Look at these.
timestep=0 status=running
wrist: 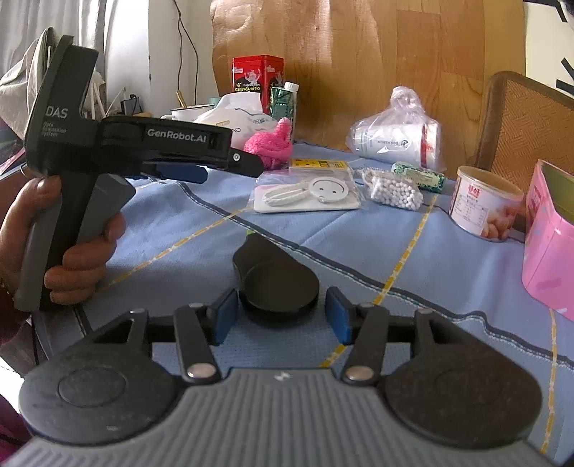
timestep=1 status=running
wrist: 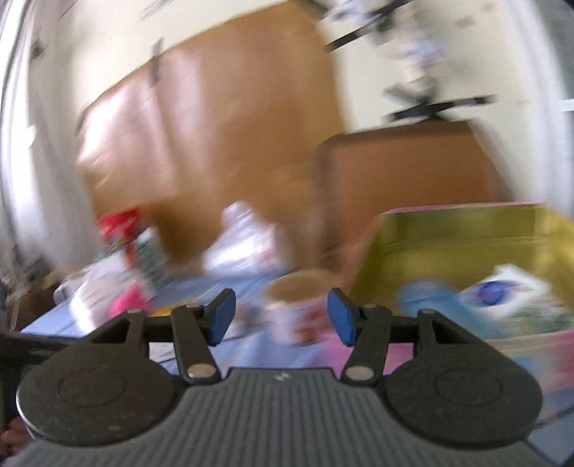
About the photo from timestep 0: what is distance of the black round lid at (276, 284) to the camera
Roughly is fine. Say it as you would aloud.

One hundred thirty-seven millimetres

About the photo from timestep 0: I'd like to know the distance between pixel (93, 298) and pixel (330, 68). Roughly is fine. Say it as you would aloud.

Five hundred sixty-nine millimetres

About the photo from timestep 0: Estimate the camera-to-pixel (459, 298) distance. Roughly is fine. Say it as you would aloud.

One hundred fifty millimetres

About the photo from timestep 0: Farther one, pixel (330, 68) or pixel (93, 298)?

Pixel (330, 68)

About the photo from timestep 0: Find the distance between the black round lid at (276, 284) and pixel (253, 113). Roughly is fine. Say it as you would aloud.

Three hundred fifty-eight millimetres

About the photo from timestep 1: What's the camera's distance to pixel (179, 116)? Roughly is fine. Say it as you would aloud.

Five hundred twenty-seven millimetres

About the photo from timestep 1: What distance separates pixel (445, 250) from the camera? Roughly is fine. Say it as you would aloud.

Three hundred sixty-two millimetres

